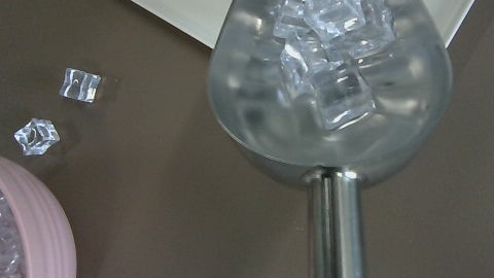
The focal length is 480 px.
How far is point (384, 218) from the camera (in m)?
0.334
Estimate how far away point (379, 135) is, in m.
0.143
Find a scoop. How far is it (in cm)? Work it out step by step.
Position in the image: (277, 130)
Edges: (208, 85), (412, 157)
Size in pixels = √((412 - 208)² + (157 - 85)²) = 216 px
Actual size ≈ 6.9 cm
Distance = focal length × actual size / size in pixels = 480 × 6.9 / 216 = 15.3 cm
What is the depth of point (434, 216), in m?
0.326
